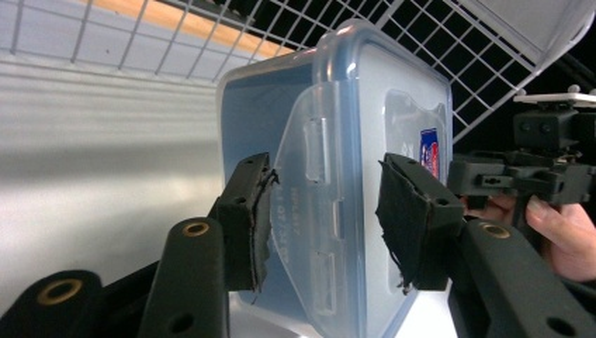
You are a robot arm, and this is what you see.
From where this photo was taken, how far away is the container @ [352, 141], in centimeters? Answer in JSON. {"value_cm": 10.0}
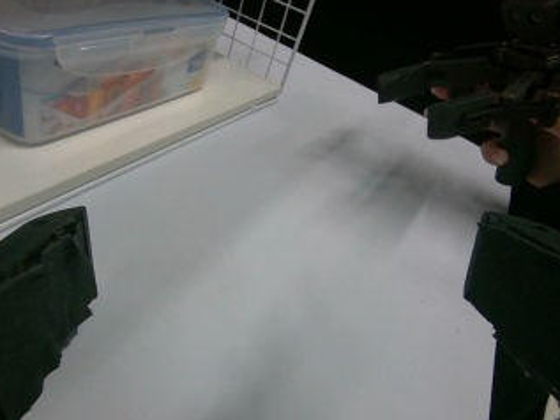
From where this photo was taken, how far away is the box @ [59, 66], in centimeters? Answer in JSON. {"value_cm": 19.1}
